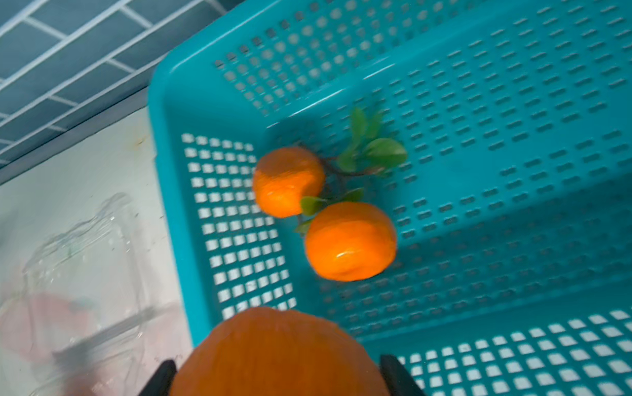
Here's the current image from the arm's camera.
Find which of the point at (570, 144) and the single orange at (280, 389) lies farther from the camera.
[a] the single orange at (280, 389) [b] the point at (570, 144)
b
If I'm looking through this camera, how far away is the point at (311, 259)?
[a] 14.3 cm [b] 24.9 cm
b
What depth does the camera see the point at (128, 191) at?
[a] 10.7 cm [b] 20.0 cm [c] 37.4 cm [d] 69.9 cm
c
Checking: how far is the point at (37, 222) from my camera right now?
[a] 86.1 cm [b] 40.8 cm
b
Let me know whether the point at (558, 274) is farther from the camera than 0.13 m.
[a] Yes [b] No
a
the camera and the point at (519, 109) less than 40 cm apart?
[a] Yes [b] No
a
